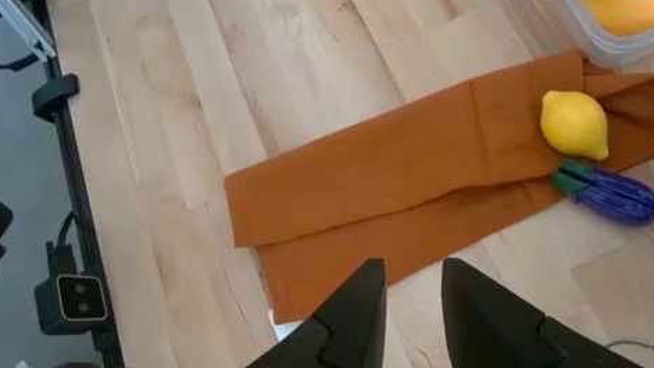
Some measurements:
If you had to point to where the lemon at (x=572, y=114) isn't, would you point right or left of centre? left
Which of right or left would make the claim 'the lemon at (x=572, y=114) isn't on the gripper's ___' the truth, judging by the camera view? left
